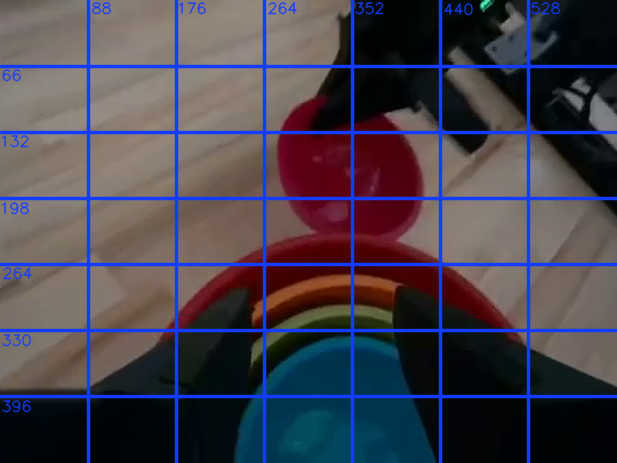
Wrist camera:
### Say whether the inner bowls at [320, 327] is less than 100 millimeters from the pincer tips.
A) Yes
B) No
B

